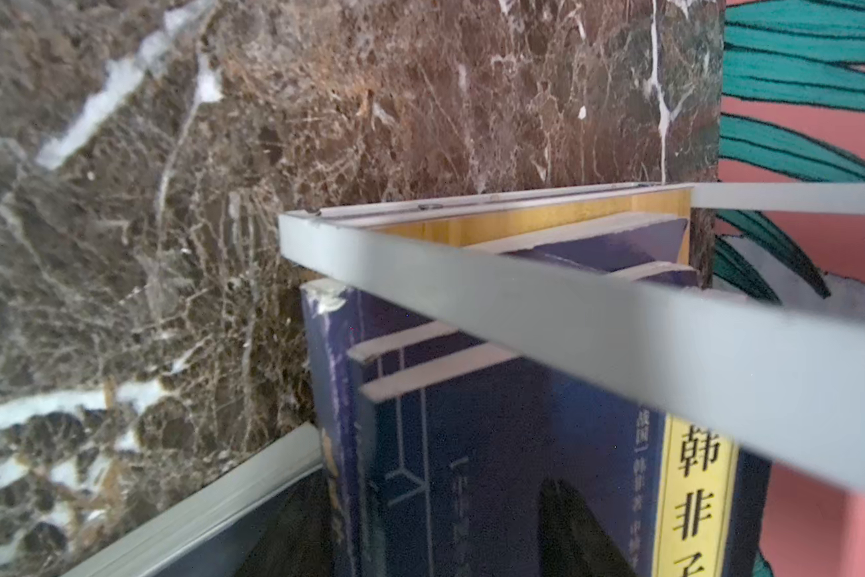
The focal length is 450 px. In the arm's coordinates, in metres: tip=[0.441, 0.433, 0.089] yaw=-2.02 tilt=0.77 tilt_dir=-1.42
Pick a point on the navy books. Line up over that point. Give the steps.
Navy books: at (475, 461)
Spot straight below the gripper: (424, 508)
Offset right in the picture: about 0.011 m
Offset up in the picture: about 0.007 m
Picture right, in the arm's axes = (cos(yaw), sin(yaw)) = (cos(-2.02), sin(-2.02)) = (-0.434, -0.901)
Picture up, in the arm's axes = (-sin(yaw), cos(yaw)) = (0.901, -0.434)
Move = offset right * picture right + offset up * picture up = 0.011 * (-0.434, -0.901) + 0.007 * (0.901, -0.434) = (0.002, -0.013) m
New position = tip + move = (0.441, 0.433) + (0.002, -0.013) = (0.443, 0.420) m
Distance to move = sqrt(0.002^2 + (-0.013)^2) = 0.013 m
Already lined up (within 0.02 m)? 0.013 < 0.02, so yes
